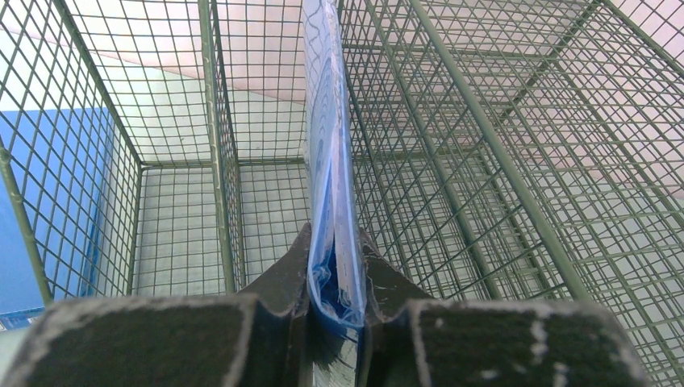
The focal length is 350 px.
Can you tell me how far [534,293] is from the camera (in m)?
0.349

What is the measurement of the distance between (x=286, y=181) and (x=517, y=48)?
257mm

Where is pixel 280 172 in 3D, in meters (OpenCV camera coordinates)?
(-0.069, -0.024, 0.380)

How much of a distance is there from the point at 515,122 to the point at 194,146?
359mm

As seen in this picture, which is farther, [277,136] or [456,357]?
[277,136]

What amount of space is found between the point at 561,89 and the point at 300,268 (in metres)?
0.352

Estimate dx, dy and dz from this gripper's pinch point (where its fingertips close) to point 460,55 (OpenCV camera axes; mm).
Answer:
(108, -145, 165)

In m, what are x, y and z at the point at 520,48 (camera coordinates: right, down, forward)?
(0.172, -0.142, 0.334)

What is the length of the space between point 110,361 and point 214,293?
0.292 m

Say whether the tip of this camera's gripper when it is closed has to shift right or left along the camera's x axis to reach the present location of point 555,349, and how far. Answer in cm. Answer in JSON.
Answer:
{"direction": "right", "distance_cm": 2.0}

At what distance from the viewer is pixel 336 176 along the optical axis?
0.323 feet

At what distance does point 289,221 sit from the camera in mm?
350

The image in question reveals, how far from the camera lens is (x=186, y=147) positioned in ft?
1.222

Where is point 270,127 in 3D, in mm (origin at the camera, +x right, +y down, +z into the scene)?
(-85, -78, 403)

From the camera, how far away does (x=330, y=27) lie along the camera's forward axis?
124 millimetres

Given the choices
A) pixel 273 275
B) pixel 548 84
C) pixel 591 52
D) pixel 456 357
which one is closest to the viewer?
pixel 456 357

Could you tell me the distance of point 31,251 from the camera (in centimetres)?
15.1

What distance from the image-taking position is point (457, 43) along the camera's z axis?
314 mm

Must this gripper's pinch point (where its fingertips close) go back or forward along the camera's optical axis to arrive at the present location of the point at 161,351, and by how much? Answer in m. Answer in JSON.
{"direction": "back", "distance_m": 0.119}

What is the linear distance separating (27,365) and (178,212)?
0.328m

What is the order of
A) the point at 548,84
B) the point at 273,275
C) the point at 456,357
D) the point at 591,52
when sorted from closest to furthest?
the point at 456,357, the point at 273,275, the point at 591,52, the point at 548,84

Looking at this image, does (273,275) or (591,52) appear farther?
(591,52)

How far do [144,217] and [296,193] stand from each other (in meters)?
0.146

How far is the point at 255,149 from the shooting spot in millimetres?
385

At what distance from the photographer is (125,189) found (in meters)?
0.334

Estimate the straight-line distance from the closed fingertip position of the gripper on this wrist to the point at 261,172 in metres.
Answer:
0.246
